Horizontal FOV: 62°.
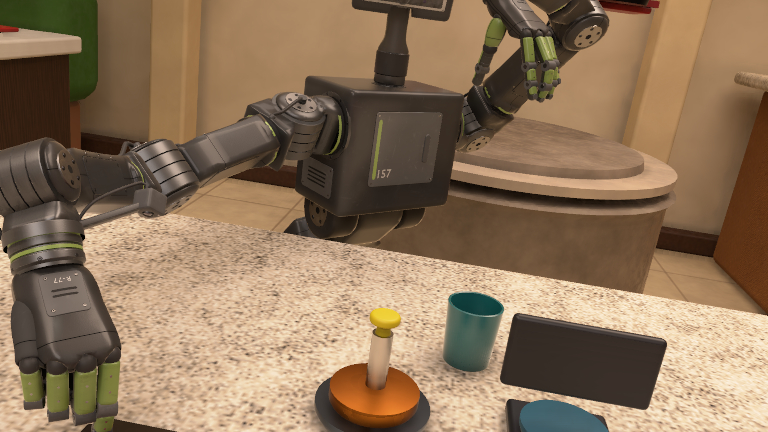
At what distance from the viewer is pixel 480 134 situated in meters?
1.36

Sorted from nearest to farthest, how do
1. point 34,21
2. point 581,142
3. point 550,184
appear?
1. point 550,184
2. point 581,142
3. point 34,21

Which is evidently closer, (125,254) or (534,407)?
(534,407)

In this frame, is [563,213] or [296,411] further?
[563,213]

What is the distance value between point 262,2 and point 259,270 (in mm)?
3841

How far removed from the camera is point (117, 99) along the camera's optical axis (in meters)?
4.80

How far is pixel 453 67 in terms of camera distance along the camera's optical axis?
4416 millimetres

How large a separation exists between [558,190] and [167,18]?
295.2 centimetres

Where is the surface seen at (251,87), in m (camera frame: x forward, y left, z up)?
(4.640, 0.953, 0.924)

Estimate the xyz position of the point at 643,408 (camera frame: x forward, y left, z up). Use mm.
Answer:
(643, -259, -192)

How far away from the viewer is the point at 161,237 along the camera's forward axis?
3.544 feet

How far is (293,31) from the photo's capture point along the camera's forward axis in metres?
4.49

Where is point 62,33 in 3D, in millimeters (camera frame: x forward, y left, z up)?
(3959, 1972, 1120)

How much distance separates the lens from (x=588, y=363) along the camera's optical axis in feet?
2.09

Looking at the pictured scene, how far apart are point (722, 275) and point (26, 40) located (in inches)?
169.89

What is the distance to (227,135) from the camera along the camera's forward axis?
968mm

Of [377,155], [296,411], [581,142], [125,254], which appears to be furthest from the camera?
[581,142]

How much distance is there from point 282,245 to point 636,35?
3.79 m

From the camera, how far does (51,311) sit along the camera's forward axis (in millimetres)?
531

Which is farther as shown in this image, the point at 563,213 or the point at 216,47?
the point at 216,47

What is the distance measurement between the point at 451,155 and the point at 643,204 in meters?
1.74

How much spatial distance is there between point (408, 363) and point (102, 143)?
4.54 metres

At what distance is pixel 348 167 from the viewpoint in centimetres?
117.2
